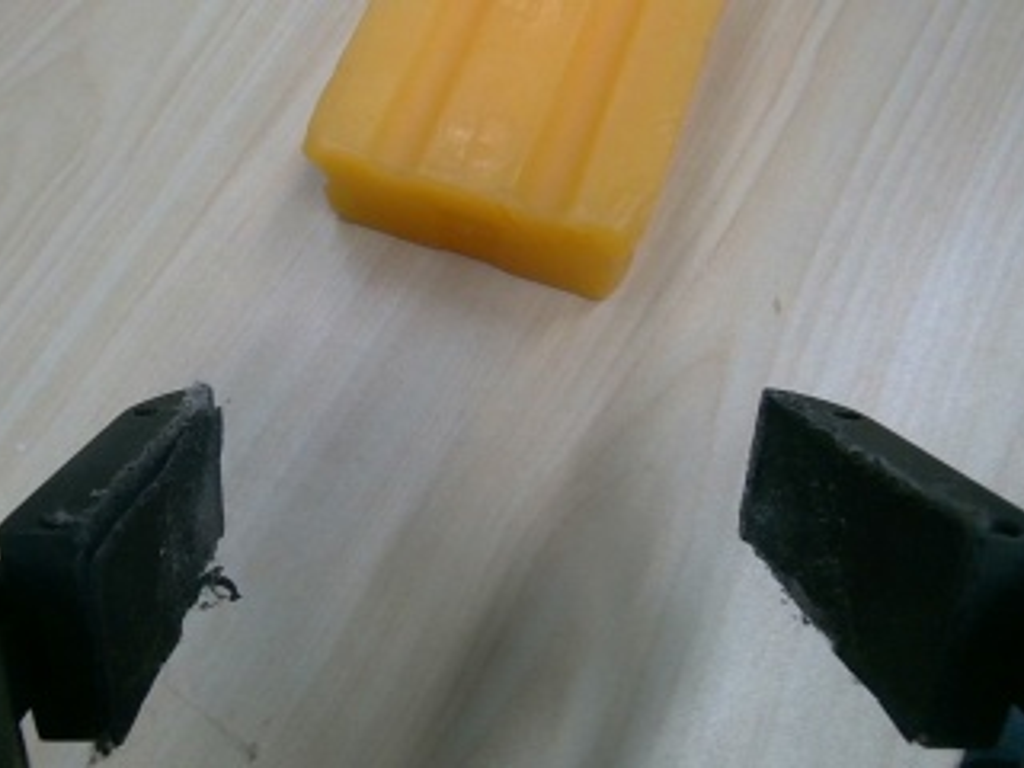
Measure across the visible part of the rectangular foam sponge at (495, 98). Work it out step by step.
Physical span ≈ 7.0 cm
Endpoints: (345, 50), (671, 154)
Span in pixels = √((671 - 345)² + (154 - 50)²) = 342 px
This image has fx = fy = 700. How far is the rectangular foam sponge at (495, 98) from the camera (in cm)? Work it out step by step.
Depth = focal length · physical span / span in pixels = 700 · 7.0 / 342 = 14.3 cm
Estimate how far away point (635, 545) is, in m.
0.141
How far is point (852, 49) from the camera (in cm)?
16.6
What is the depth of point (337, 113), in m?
0.140
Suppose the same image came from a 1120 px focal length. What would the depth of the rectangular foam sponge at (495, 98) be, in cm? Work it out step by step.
Depth = focal length · physical span / span in pixels = 1120 · 7.0 / 342 = 22.9 cm
